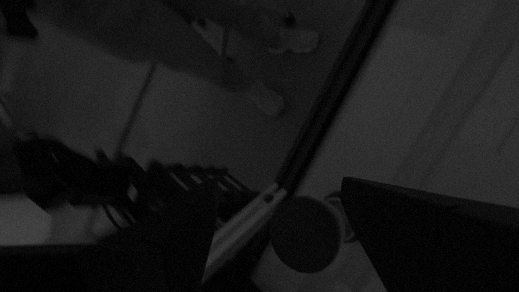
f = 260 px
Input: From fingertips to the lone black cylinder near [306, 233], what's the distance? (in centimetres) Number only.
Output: 6.3
